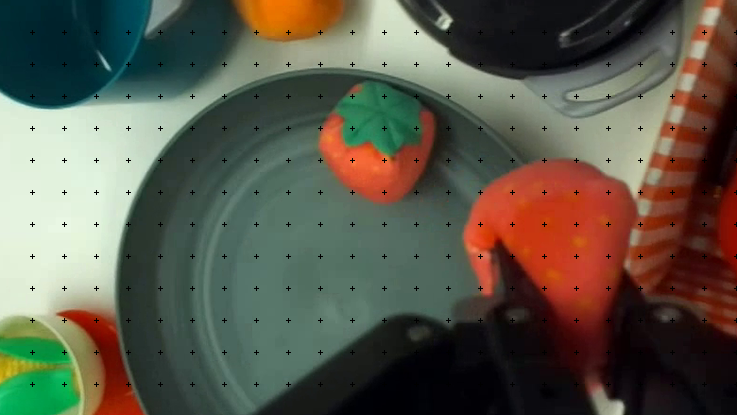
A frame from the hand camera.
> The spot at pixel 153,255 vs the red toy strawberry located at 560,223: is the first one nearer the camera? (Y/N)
N.
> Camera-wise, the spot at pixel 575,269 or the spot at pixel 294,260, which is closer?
The spot at pixel 575,269 is nearer.
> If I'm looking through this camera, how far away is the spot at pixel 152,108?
The spot at pixel 152,108 sits about 40.6 centimeters away.
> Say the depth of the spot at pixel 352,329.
37.5 centimeters, roughly.
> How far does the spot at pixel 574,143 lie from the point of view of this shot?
It's about 32.5 centimeters away.
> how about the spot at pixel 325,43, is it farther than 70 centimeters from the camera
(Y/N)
N.
